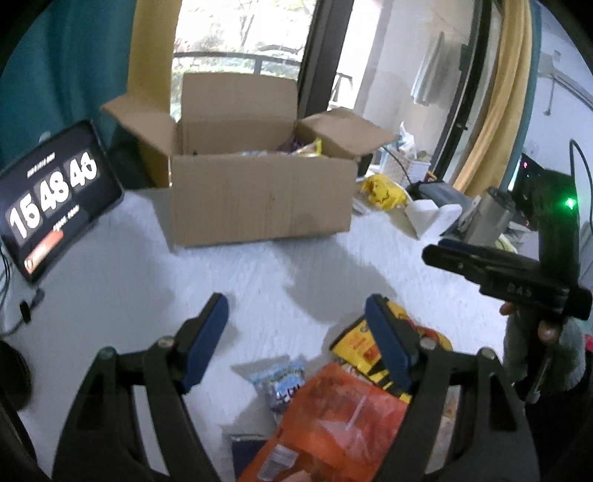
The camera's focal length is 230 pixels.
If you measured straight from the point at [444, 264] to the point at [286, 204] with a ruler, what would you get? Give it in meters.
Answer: 0.202
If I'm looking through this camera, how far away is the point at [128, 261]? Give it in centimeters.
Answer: 24.4
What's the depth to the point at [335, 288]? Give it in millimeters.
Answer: 295
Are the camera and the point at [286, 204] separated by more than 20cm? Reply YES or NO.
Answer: YES.
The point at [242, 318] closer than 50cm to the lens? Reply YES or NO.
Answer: YES.
